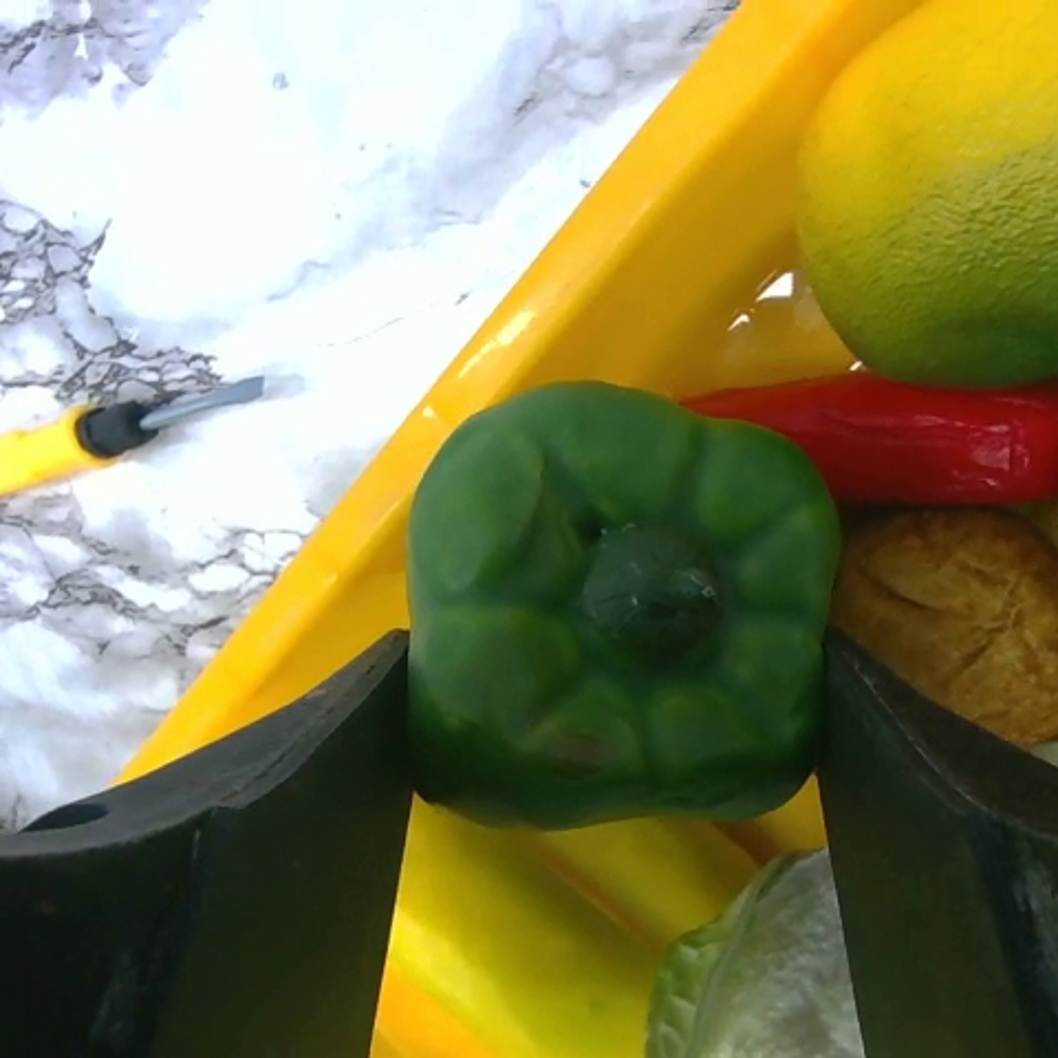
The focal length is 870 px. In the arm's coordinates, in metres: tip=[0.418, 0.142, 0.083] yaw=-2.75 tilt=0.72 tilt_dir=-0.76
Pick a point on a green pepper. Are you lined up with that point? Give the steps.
Green pepper: pixel (624, 556)
Spot straight below the gripper: (623, 648)
Error right in the picture ≈ 0.011 m
Error up in the picture ≈ 0.024 m
Picture right, in the arm's axes = (cos(yaw), sin(yaw)) = (cos(-2.75), sin(-2.75)) = (-0.924, -0.382)
Picture up, in the arm's axes = (-sin(yaw), cos(yaw)) = (0.382, -0.924)
Move = error right * picture right + error up * picture up = 0.011 * (-0.924, -0.382) + 0.024 * (0.382, -0.924) = (-0.001, -0.026) m
New position = tip + move = (0.418, 0.142) + (-0.001, -0.026) = (0.417, 0.116) m
Length of the move = sqrt((-0.001)^2 + (-0.026)^2) = 0.026 m
Lined up (within 0.02 m)? 0.026 >= 0.02, so no
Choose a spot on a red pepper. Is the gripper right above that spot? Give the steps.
Red pepper: pixel (889, 441)
Spot straight below the gripper: (623, 648)
Error right in the picture ≈ 0.040 m
Error up in the picture ≈ 0.033 m
Picture right, in the arm's axes = (cos(yaw), sin(yaw)) = (cos(-2.75), sin(-2.75)) = (-0.924, -0.382)
Picture up, in the arm's axes = (-sin(yaw), cos(yaw)) = (0.382, -0.924)
Move = error right * picture right + error up * picture up = 0.040 * (-0.924, -0.382) + 0.033 * (0.382, -0.924) = (-0.024, -0.046) m
New position = tip + move = (0.418, 0.142) + (-0.024, -0.046) = (0.394, 0.096) m
Length of the move = sqrt((-0.024)^2 + (-0.046)^2) = 0.052 m
Lined up (within 0.02 m)? 0.052 >= 0.02, so no
